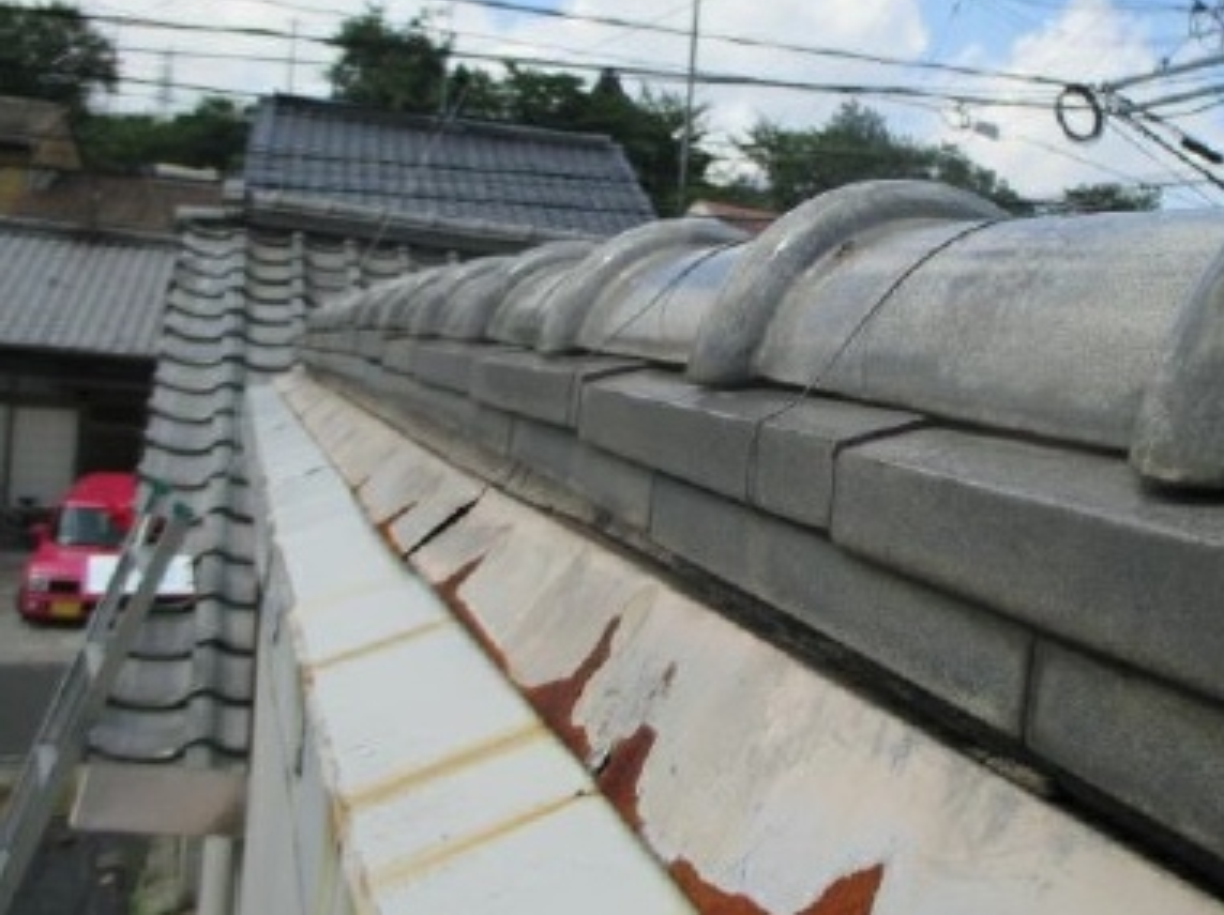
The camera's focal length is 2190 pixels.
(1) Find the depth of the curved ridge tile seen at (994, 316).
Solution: Approximately 1.025 m.
